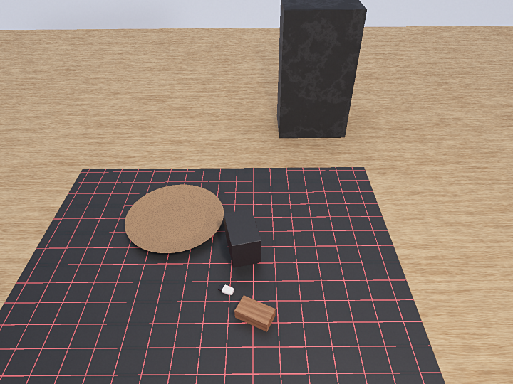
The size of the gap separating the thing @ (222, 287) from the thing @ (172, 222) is 0.11 m.
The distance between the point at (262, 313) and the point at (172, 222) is 0.33 m.
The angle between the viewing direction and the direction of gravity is 49 deg.
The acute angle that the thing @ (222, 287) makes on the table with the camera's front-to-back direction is 66 deg.
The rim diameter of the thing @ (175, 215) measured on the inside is 0.23 m.
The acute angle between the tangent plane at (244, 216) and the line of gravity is 90 deg.
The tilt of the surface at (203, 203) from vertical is 75 deg.
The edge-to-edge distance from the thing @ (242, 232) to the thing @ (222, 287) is 0.05 m.
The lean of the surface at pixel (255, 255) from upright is 0 deg.
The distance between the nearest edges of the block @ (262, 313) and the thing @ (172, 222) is 0.17 m.
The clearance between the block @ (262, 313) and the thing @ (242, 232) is 0.09 m.
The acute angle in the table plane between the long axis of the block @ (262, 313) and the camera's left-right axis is 26 deg.
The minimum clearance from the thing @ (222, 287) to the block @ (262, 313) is 0.03 m.
